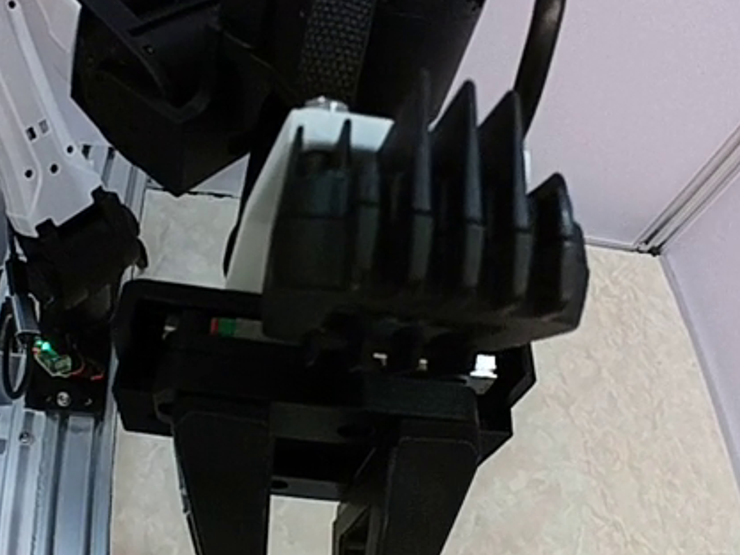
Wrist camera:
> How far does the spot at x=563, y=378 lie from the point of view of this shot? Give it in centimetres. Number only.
63.9
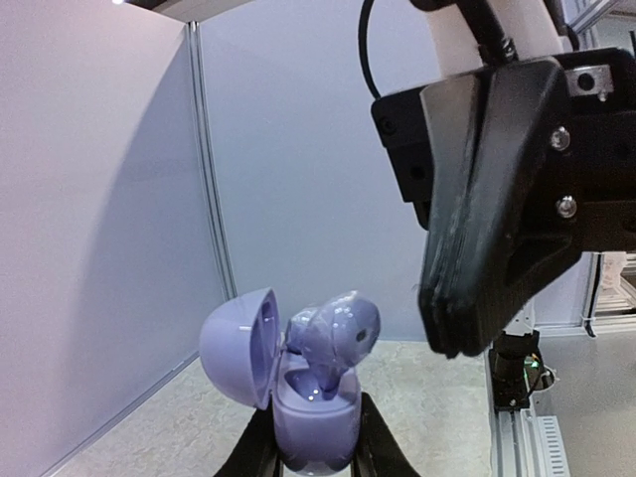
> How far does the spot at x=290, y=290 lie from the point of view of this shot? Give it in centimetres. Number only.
94.6
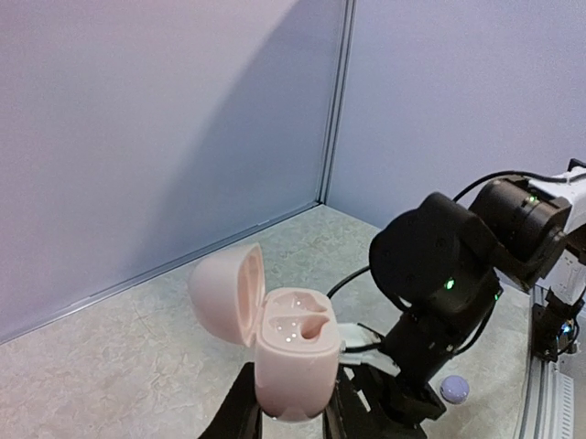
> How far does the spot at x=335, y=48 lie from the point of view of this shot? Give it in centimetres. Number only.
84.3
